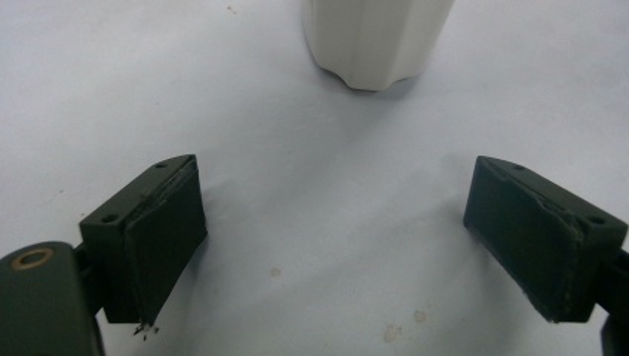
**Could you estimate how far pixel [294, 68] is from the camera? No need to be exact.**
0.13m

**Distance of pixel [306, 239] from the lens? No need to be exact.**
0.10m

**Pixel [288, 327] — depth? No need to be exact.**
0.09m

**Pixel [221, 39] is it farther from camera than pixel [374, 289]? Reply YES or NO.**
YES

